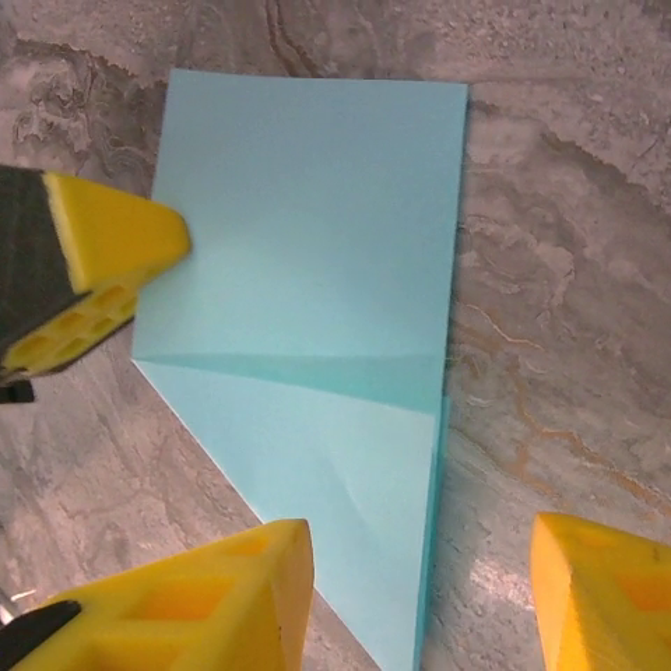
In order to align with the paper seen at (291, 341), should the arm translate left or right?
Left.

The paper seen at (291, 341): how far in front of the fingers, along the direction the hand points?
Around 94 mm.

